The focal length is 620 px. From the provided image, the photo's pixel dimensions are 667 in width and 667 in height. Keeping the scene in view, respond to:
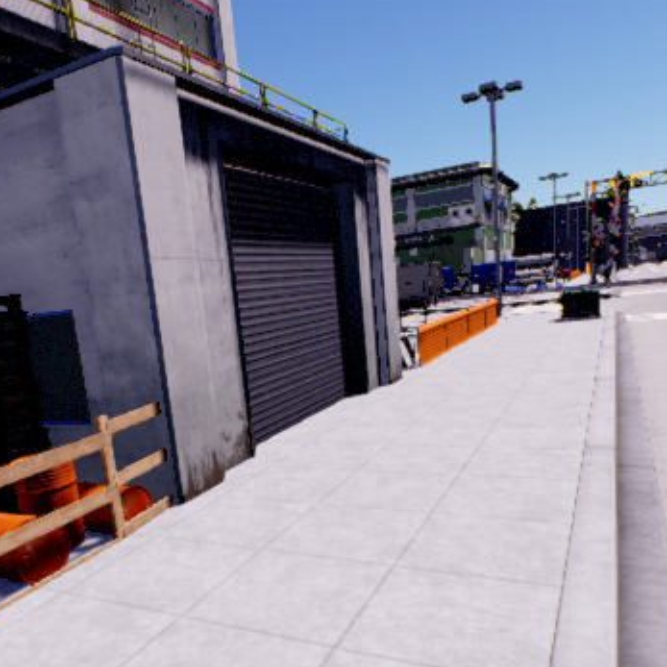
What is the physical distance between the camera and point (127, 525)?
5971 mm

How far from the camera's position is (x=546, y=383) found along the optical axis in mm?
12690

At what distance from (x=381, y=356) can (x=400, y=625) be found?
33.8 ft

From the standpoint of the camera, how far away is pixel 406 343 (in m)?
16.6

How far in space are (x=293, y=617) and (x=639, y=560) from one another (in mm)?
2993

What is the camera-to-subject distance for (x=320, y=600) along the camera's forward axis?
442 centimetres

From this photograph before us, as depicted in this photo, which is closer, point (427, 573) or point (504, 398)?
point (427, 573)

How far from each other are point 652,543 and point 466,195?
3039 inches

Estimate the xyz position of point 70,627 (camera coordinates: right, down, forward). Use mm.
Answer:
(-1982, 2216, 4171)

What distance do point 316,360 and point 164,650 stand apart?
26.7 feet

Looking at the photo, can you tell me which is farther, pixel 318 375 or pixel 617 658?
pixel 318 375

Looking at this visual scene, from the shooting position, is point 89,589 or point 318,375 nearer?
point 89,589

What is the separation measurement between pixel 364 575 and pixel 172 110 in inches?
218

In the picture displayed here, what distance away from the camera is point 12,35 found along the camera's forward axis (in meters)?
11.3

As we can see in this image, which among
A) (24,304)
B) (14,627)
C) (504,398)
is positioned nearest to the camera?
(14,627)

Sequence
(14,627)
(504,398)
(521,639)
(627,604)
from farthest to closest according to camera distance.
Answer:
(504,398) → (627,604) → (14,627) → (521,639)

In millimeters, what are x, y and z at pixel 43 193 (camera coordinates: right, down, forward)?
(-3557, -1683, 7393)

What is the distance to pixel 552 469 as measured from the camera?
23.6ft

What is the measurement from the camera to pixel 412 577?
473cm

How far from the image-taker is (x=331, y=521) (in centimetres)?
602

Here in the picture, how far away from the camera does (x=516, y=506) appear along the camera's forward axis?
20.1 feet

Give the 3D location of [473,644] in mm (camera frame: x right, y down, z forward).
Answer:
(873, 1969, 3779)

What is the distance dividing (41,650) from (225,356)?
192 inches
